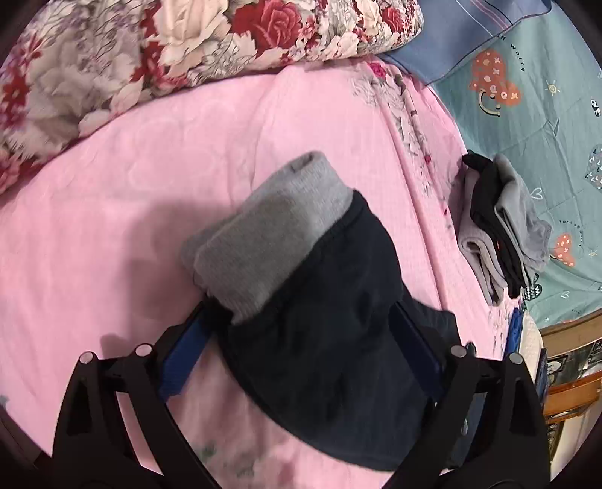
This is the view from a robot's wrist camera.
1. how far between the surface at (147,350) and the surface at (180,176)
(Unit: m) A rough figure will do.
0.10
2. Give me the depth of the surface at (363,73). (Unit: m) A rough figure will do.
0.30
3. depth of the surface at (147,350)
(Unit: m) A rough figure will do.
0.07
4. which is nearer, the surface at (180,176) or the surface at (484,196)
surface at (180,176)
5. Which is nearer in depth, the surface at (219,64) or the surface at (363,146)?
surface at (219,64)
6. Report the point-to-point distance between the surface at (363,146) and the surface at (219,64). (Unit: m) A rough figure will do.
0.18
